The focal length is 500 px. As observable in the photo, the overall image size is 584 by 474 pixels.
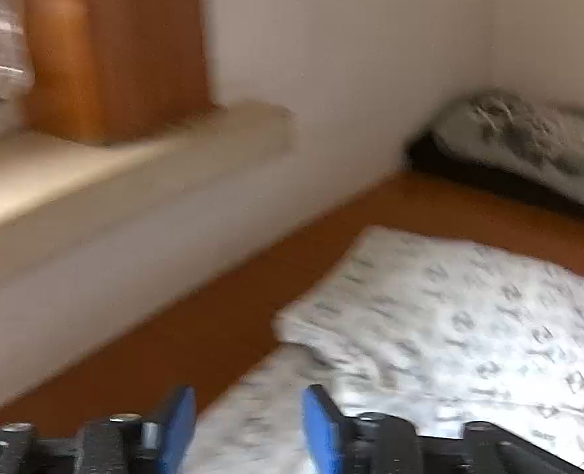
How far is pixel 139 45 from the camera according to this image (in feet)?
0.763

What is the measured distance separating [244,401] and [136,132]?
0.146 m

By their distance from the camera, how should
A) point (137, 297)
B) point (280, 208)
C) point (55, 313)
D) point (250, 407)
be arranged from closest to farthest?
point (250, 407) < point (55, 313) < point (137, 297) < point (280, 208)

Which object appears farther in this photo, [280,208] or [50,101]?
[280,208]

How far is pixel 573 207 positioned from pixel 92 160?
428 millimetres

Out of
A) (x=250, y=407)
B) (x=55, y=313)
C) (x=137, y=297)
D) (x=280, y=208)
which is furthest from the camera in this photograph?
(x=280, y=208)

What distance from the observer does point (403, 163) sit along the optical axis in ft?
1.740

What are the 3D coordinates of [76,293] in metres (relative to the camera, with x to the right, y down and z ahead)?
(-0.117, 0.030, 0.254)

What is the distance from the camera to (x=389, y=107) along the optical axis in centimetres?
47.4

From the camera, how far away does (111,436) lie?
0.288 ft

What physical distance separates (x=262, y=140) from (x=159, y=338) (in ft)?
0.430

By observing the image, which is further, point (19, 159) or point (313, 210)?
point (313, 210)

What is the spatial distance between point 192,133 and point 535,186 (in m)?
0.359

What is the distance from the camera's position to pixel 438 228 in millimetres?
411

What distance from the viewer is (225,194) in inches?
12.87

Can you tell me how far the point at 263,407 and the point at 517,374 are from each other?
12.1 centimetres

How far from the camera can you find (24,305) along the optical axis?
0.228 m

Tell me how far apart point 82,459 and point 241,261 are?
0.929 ft

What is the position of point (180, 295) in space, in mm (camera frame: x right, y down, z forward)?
(-73, 38, 321)

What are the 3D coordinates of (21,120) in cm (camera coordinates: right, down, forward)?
(-17.5, -8.0, 28.9)

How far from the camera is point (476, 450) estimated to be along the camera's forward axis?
0.085 metres

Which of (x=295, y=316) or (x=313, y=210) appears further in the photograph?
(x=313, y=210)

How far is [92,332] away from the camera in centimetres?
26.9
